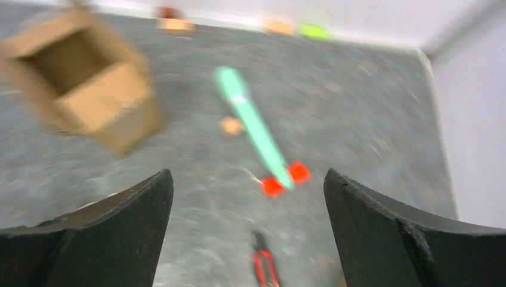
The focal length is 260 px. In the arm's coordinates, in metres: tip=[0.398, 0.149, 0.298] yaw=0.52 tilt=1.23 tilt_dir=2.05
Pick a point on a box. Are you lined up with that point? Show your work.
Box: pixel (76, 70)
Going straight down, the gripper lands at: (230, 213)
Offset right in the image ≈ -0.260 m
Offset up in the image ≈ 0.222 m
Image right, in the arm's axes = (cos(yaw), sin(yaw)) = (cos(0.52), sin(0.52)) = (0.868, 0.497)
Image up, in the arm's axes = (-sin(yaw), cos(yaw)) = (-0.497, 0.868)
Move = offset right × image right + offset up × image up = -0.260 × (0.868, 0.497) + 0.222 × (-0.497, 0.868) = (-0.336, 0.063) m
Goal = tip + move = (0.398, 0.149) + (-0.336, 0.063) = (0.062, 0.212) m
Distance to move = √((-0.336)² + 0.063²) = 0.342 m
Lined up (within 0.02 m)? 0.342 ≥ 0.02, so no
